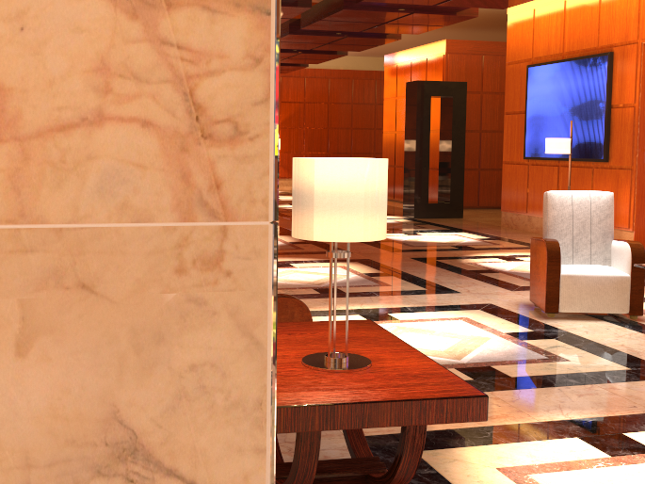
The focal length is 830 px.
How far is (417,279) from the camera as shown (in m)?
8.38

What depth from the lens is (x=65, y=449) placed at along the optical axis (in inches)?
48.7

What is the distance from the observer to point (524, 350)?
554 cm

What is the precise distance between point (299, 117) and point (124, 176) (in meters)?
25.5

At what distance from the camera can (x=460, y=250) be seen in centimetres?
1073

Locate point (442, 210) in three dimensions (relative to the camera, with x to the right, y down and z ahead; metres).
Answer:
(2.18, -0.58, 15.48)

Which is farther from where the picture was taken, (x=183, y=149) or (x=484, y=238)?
(x=484, y=238)

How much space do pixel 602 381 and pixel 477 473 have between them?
67.0 inches

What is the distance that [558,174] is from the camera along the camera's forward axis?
12.5m

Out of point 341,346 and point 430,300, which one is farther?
point 430,300

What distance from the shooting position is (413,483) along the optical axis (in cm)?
333

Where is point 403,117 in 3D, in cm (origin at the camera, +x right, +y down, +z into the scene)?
(186, -288, 1931)

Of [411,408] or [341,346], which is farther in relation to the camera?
[341,346]

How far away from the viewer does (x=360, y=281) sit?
8.19 metres

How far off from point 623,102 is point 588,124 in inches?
28.1

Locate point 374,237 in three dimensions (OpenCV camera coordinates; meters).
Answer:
(0.17, -0.01, 2.85)

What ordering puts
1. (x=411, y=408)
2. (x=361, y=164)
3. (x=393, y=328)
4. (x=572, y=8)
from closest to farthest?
(x=411, y=408)
(x=361, y=164)
(x=393, y=328)
(x=572, y=8)

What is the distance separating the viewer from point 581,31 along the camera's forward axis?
1185cm

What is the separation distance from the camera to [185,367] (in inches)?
50.4

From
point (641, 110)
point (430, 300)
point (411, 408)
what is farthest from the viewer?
point (641, 110)

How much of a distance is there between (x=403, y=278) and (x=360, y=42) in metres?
8.63

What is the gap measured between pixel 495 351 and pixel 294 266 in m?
3.85

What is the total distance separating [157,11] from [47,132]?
0.79ft
